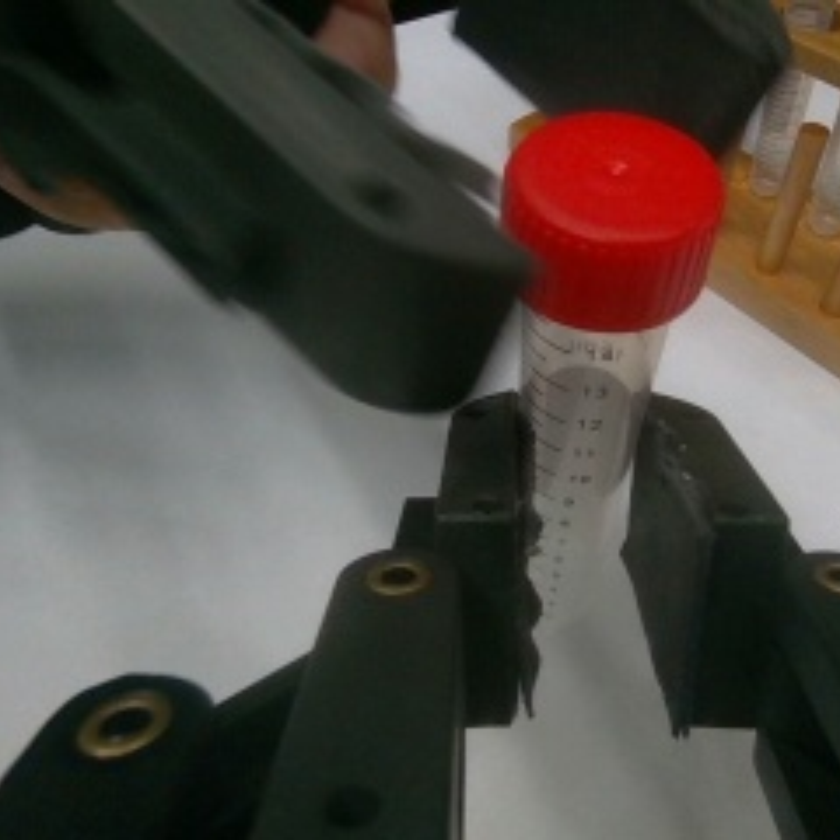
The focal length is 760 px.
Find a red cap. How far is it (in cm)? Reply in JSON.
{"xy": [614, 194], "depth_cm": 6.1}
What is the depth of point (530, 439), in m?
0.09
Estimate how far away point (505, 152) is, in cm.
35.8
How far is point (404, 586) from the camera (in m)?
0.07
